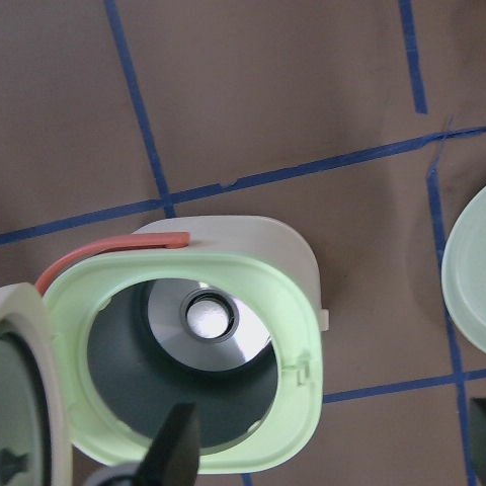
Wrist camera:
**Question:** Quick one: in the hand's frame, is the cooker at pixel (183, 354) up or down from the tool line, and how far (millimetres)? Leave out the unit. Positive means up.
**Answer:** -66

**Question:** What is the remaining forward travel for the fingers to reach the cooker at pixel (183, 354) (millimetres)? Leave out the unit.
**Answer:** 256

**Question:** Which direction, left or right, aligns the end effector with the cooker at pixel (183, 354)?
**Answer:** left

